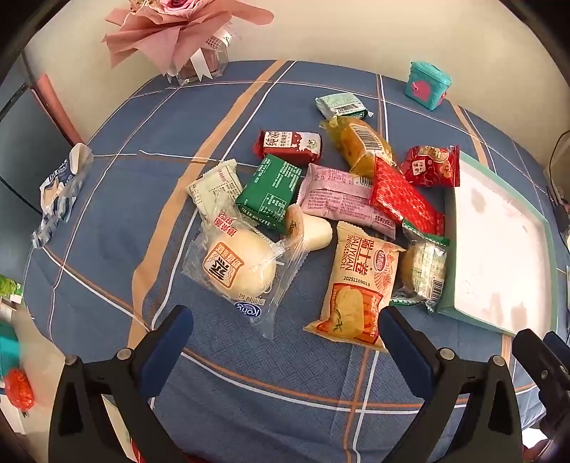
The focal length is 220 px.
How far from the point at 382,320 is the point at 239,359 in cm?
12.6

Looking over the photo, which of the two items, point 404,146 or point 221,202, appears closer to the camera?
point 221,202

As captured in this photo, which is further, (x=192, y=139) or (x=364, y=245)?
(x=192, y=139)

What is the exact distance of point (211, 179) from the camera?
0.709 feet

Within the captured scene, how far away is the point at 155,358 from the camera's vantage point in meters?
0.06

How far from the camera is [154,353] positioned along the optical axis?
0.204 feet

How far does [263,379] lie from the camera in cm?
15.7

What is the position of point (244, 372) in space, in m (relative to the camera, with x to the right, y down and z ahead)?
(-0.033, 0.107, 0.160)

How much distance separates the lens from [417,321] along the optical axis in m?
0.17

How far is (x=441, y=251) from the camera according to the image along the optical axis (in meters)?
0.17

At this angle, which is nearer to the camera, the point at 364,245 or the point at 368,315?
the point at 368,315

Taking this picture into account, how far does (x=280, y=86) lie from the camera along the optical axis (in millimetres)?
321

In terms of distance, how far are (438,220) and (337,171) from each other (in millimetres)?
132

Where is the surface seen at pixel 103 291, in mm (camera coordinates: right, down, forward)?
(-214, 55, 190)

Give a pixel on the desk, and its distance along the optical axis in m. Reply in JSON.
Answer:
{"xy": [143, 199], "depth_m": 0.235}

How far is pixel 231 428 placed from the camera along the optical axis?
137 millimetres

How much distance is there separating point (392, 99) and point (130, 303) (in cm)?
50.4

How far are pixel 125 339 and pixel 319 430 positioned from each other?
0.21m
